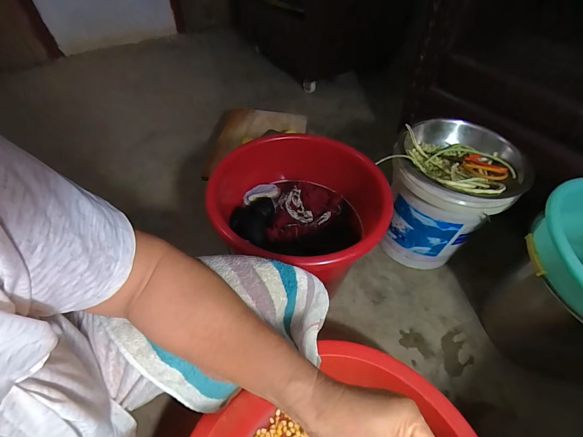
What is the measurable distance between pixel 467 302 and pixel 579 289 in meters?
0.33

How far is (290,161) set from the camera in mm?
733

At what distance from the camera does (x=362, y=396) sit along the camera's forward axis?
0.745 feet

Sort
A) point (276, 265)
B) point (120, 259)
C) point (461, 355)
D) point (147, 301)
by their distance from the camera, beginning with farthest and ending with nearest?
point (461, 355) → point (276, 265) → point (147, 301) → point (120, 259)

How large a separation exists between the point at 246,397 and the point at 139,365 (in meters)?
0.39

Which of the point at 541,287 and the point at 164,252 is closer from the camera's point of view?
the point at 164,252

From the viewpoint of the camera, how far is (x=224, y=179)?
695mm

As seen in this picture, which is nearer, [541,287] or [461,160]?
[541,287]

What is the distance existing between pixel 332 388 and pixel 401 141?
0.69 metres

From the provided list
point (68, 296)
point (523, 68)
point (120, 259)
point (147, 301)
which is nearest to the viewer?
point (68, 296)

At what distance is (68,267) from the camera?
20.1 cm

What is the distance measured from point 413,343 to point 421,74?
32.84 inches

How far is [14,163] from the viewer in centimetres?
16.9

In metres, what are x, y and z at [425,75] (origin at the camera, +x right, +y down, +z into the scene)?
(0.445, -0.472, 0.958)

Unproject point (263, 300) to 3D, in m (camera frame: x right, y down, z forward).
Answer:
(-0.033, 0.095, 0.333)

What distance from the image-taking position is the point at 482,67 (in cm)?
88.6

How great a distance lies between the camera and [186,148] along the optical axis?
117.5cm

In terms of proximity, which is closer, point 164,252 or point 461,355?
point 164,252

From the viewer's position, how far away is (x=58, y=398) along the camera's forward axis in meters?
0.22

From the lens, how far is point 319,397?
0.22m

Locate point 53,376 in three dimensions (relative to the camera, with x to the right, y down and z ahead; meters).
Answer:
(-0.186, 0.123, 0.227)

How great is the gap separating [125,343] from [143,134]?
1358 millimetres

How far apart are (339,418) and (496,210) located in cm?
60.6
